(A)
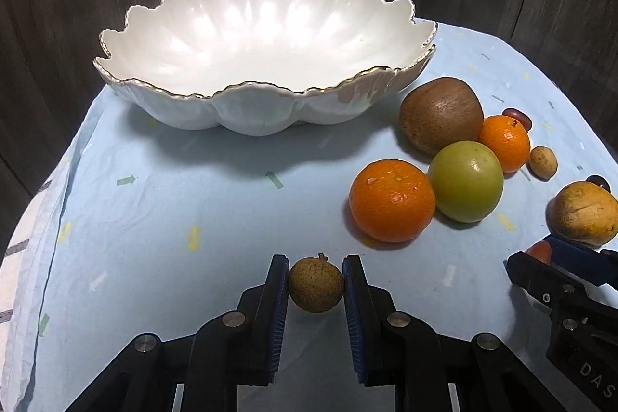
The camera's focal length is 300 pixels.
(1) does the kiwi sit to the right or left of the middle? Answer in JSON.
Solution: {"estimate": "right"}
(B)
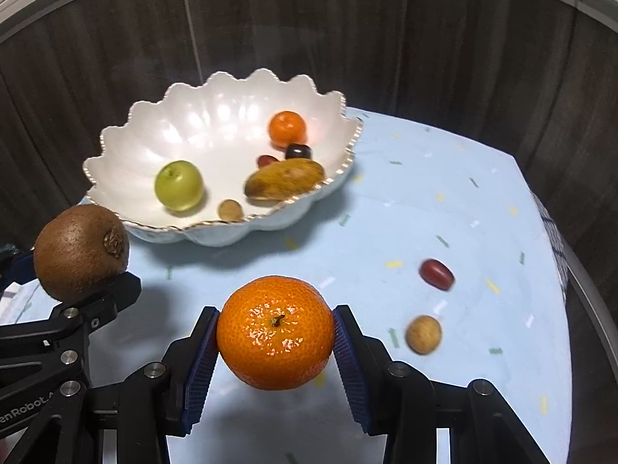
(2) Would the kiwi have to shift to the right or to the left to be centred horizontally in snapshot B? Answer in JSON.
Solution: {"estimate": "right"}
